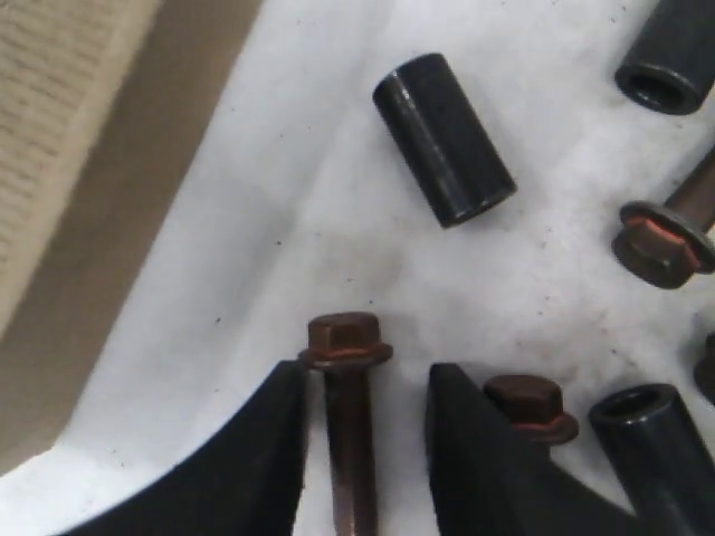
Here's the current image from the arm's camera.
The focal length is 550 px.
Prompt: Looking at the loose sleeve, how wide is it?
Response: 1.6 cm

Prompt: What's the camera depth reading for the rusty bolt?
Response: 11.3 cm

Prompt: The loose sleeve near (445, 140) to the rusty bolt near (350, 430), how far?
Response: 6.2 cm

Prompt: Figure out the length of the loose sleeve.
Response: 3.5 cm

